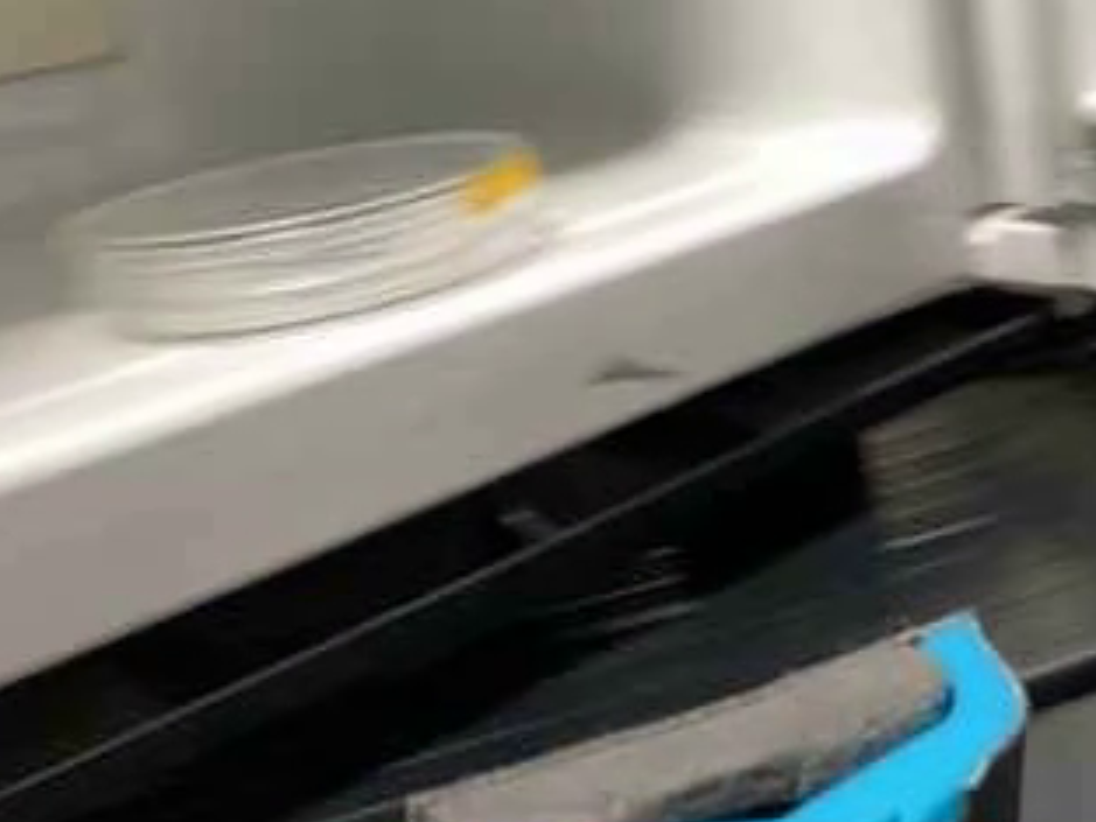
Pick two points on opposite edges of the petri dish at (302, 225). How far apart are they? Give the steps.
Physical size ≈ 9.4 cm
Opposite edges: (75, 288), (540, 188)
Size in the image = sqrt((540 - 75)^2 + (288 - 188)^2) = 476 px
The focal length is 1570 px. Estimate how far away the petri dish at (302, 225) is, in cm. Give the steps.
Distance = focal length * physical size / size in the image = 1570 * 9.4 / 476 = 31.0 cm
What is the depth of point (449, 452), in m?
0.297
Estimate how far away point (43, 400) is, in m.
0.277
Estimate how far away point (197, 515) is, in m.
0.268
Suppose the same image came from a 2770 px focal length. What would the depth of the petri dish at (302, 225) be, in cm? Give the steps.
Distance = focal length * physical size / size in the image = 2770 * 9.4 / 476 = 54.7 cm
